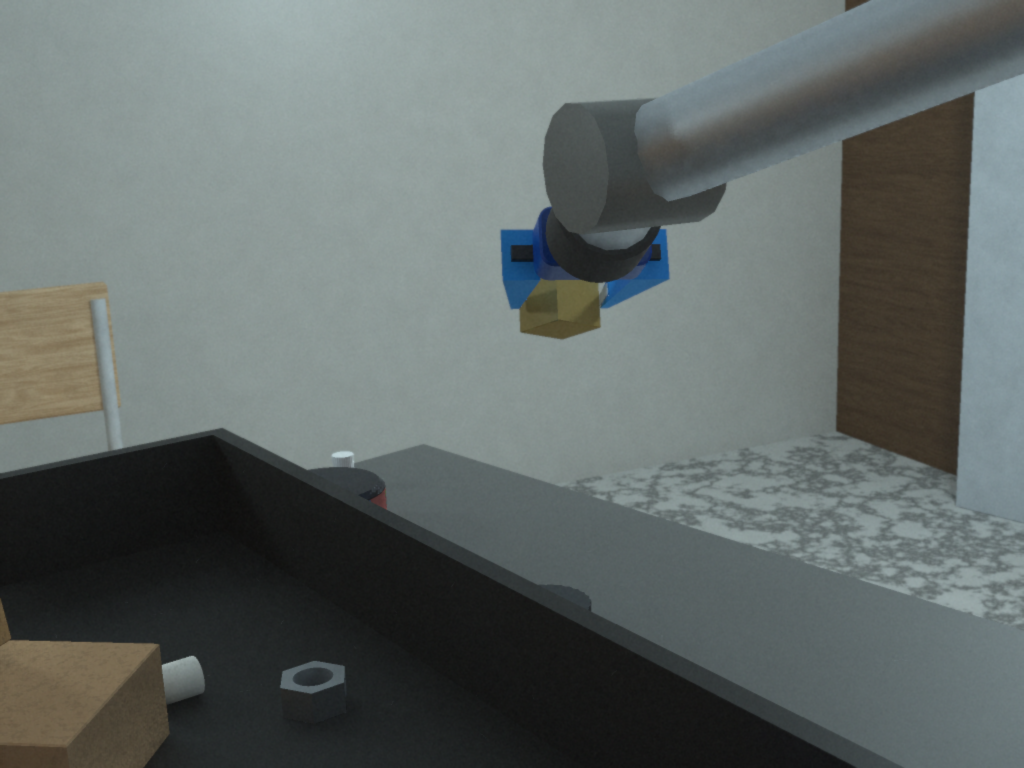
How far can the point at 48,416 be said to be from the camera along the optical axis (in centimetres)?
249.8

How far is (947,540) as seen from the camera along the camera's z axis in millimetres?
3310

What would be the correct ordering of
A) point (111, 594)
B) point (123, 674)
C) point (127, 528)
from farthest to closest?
point (127, 528) → point (111, 594) → point (123, 674)

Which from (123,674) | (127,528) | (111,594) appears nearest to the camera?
(123,674)

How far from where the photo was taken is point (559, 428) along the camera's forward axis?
3837 millimetres

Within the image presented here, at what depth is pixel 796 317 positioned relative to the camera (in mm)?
4120

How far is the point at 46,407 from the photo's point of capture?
8.175 ft

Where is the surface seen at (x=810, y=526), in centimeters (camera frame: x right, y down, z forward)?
(79.2, 37.8, 344.6)

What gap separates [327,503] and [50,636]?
18.0cm

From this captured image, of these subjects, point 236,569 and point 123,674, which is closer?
point 123,674

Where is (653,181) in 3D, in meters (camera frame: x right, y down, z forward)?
(0.074, -0.106, 0.679)

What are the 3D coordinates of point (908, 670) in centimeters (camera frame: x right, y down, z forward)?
(21.2, 15.3, 69.4)

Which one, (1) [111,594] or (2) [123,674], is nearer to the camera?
(2) [123,674]

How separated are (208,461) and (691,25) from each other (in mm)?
3120

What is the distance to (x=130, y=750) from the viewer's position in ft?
1.980

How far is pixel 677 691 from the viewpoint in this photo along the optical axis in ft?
1.760

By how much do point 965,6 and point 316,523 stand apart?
0.472 m

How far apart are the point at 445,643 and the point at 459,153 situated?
2939 mm

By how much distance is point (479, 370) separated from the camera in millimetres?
3687

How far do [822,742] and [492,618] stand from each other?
0.210 metres

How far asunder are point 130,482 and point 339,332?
261.8 centimetres

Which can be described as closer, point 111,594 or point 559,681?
point 559,681

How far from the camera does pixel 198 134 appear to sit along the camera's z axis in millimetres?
3226
